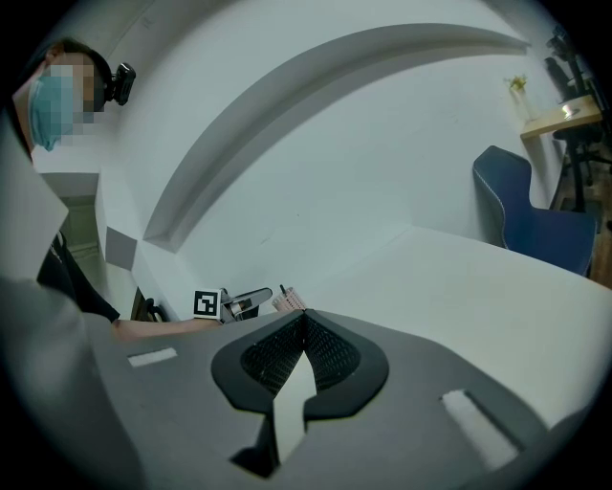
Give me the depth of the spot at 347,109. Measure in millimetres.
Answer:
I'd say 428 mm.
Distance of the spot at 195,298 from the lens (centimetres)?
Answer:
It's roughly 25.9 cm from the lens.
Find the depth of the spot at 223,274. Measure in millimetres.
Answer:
About 667 mm from the camera.
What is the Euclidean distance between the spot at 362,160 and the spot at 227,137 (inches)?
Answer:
~21.4 in
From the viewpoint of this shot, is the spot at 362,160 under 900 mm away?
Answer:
yes
